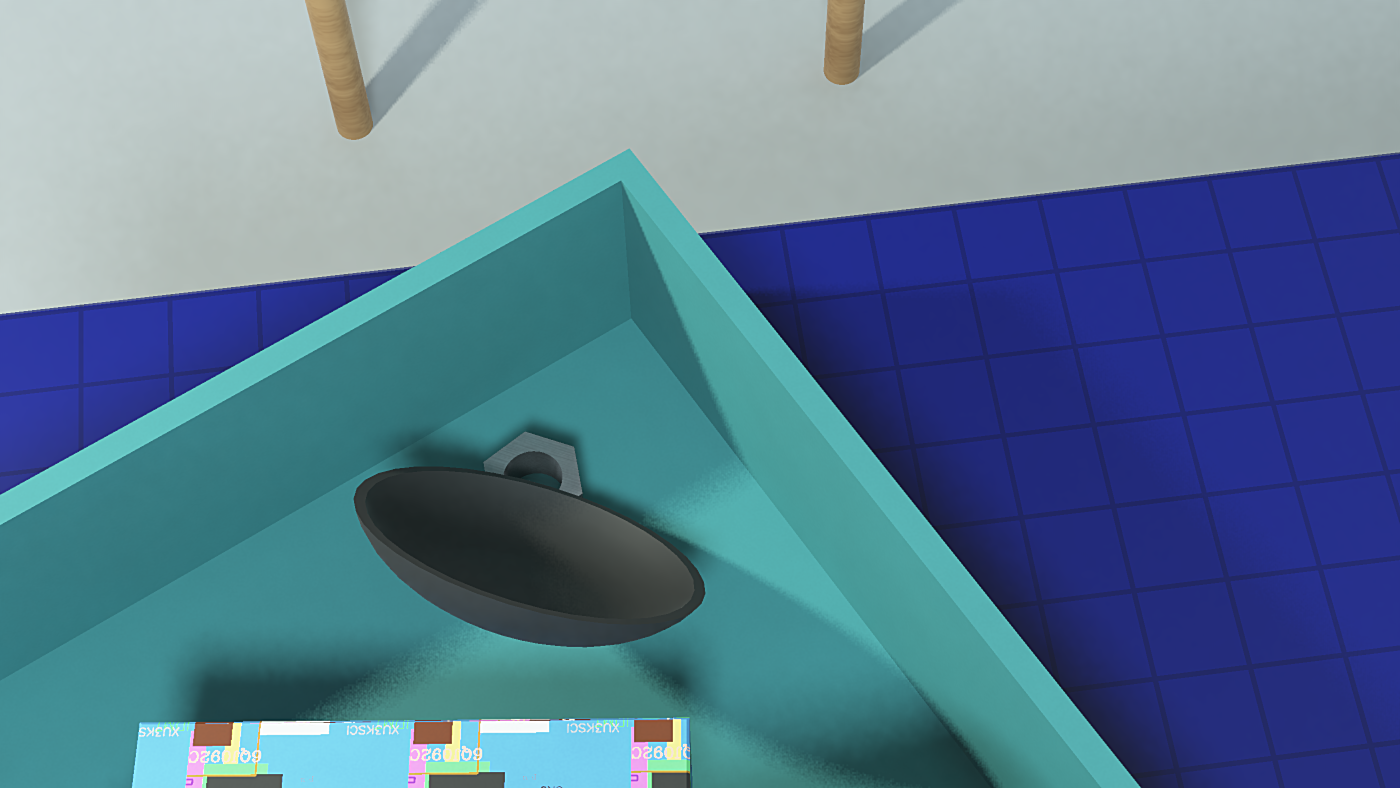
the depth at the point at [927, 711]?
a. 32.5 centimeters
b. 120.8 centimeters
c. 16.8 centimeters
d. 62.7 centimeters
d
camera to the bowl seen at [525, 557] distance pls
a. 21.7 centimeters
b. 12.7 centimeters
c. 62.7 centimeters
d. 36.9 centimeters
c
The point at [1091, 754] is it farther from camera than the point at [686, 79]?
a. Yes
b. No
b
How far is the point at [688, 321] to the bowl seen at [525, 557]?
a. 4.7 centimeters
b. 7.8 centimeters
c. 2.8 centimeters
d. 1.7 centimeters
b
